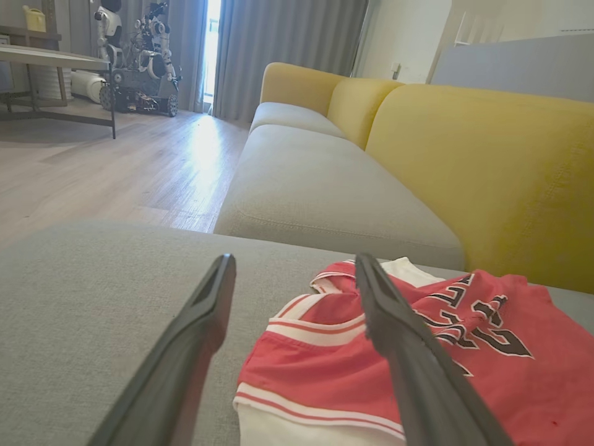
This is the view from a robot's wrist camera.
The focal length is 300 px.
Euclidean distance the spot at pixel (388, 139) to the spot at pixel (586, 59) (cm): 65.8
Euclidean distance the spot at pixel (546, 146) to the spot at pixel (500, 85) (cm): 76.2
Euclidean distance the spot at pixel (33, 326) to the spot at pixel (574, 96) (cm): 128.1
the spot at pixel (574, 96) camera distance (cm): 86.3
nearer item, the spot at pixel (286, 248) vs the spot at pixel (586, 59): spot at pixel (286, 248)
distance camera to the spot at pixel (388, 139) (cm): 133.2
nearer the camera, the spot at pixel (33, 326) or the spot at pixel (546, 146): spot at pixel (33, 326)
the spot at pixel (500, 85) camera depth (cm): 117.4
